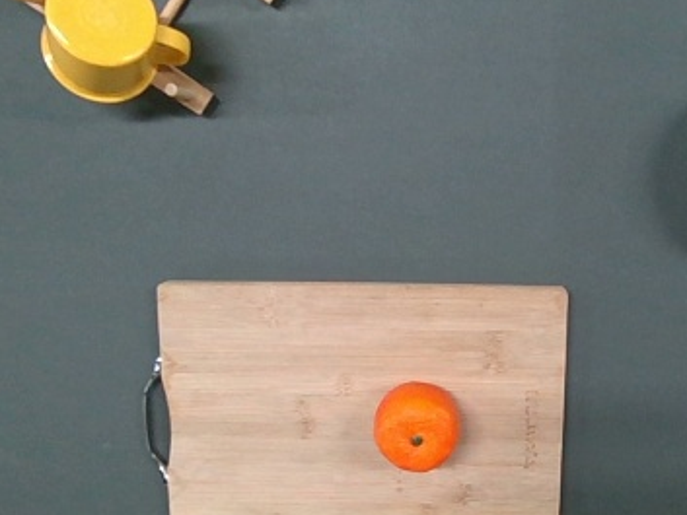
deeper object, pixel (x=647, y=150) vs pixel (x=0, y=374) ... Pixel (x=0, y=374)
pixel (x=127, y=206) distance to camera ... 64.4 centimeters
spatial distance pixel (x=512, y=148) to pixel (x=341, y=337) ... 20.5 centimeters
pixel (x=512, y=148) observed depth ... 59.3 centimeters
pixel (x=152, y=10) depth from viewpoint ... 53.2 centimeters
